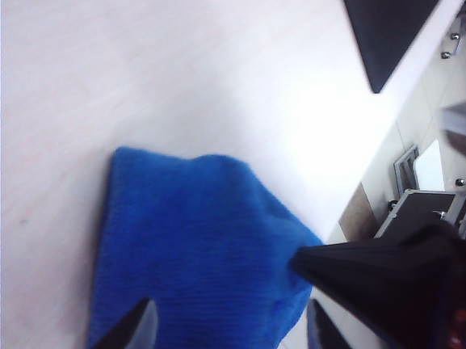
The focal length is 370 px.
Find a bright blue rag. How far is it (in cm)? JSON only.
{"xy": [198, 239], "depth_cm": 18.6}
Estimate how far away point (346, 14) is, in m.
0.353
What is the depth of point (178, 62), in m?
0.206
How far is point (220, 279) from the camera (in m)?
0.178
